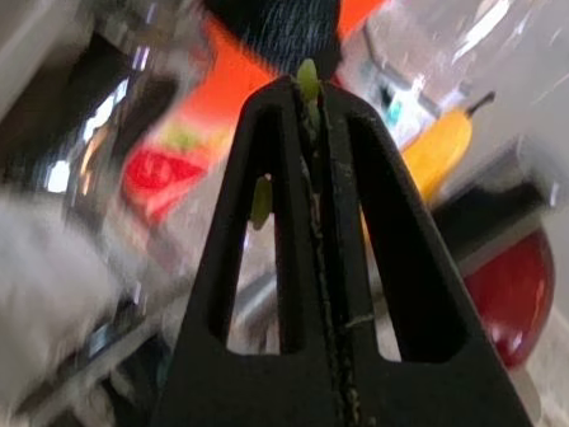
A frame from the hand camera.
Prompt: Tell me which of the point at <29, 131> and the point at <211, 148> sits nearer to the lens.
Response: The point at <29, 131>.

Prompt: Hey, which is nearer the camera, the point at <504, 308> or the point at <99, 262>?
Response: The point at <99, 262>.

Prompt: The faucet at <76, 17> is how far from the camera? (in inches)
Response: 5.3 inches.

